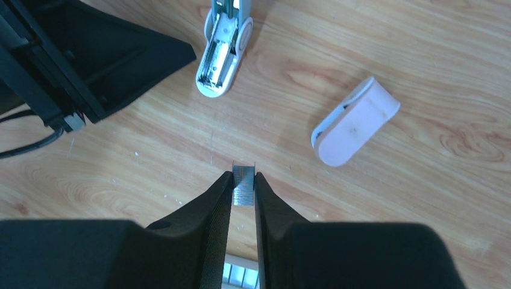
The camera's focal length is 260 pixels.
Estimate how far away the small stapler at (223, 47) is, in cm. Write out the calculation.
Real size ≈ 2.8 cm
Opposite edges: (206, 44), (244, 51)
Size in the image = sqrt((244 - 206)^2 + (51 - 44)^2) = 39 px
Depth = focal length * real size / size in the image = 260 * 2.8 / 39 = 18.7 cm
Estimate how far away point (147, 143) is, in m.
0.237
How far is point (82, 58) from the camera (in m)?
0.150
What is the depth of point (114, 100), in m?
0.165
